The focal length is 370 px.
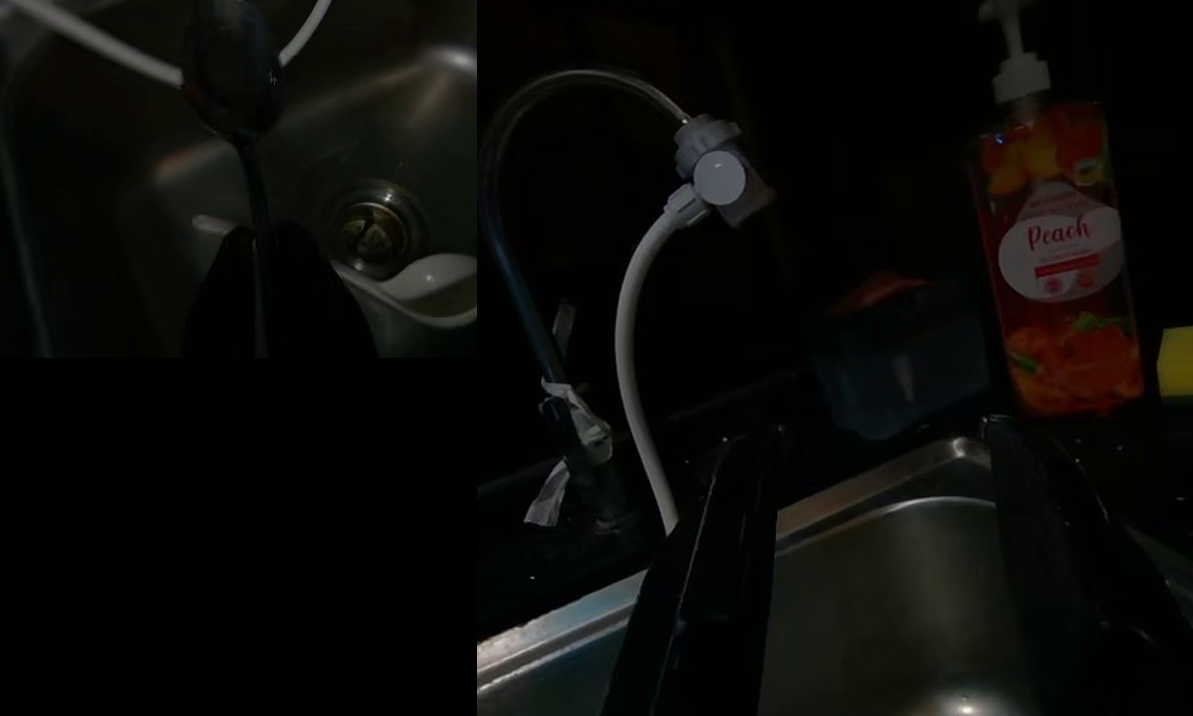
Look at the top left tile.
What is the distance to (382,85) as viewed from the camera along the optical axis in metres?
0.458

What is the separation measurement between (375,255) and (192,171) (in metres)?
0.207

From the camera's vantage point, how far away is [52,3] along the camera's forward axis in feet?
0.772

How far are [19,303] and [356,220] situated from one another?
0.332 metres

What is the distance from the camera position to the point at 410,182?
0.413 metres

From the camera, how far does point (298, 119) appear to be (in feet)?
1.397

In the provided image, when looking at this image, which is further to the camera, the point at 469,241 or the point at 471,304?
the point at 469,241

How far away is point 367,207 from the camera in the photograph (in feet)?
1.319

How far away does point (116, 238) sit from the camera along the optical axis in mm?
319

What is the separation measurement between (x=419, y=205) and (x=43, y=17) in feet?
1.260

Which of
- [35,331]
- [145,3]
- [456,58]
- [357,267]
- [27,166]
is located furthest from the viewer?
[456,58]

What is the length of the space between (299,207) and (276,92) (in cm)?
27.7

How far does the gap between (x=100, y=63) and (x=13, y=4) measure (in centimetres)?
5.9

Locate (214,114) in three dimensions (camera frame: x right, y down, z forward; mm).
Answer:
(-8, -22, 124)

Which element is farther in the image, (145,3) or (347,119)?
(347,119)

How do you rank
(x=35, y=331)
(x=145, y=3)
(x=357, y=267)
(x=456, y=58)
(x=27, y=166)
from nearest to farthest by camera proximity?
(x=35, y=331) < (x=27, y=166) < (x=145, y=3) < (x=357, y=267) < (x=456, y=58)

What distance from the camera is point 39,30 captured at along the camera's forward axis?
228mm

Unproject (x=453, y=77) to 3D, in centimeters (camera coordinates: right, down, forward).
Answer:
(26.6, -12.5, 46.2)

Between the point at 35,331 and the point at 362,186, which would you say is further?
the point at 362,186

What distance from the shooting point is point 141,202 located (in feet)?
1.175

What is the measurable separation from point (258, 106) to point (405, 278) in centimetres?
29.2

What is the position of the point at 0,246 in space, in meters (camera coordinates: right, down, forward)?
(-0.098, 0.028, 0.149)

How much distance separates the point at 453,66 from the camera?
46.1 centimetres
